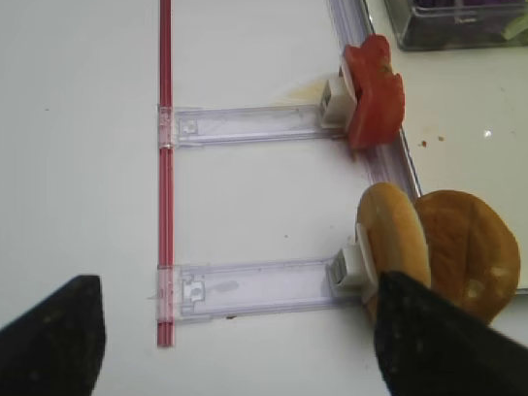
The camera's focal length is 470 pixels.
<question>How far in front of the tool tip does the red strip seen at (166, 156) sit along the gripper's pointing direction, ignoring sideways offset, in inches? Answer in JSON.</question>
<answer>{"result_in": 10.3}</answer>
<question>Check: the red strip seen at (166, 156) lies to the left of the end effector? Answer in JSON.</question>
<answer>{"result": true}</answer>
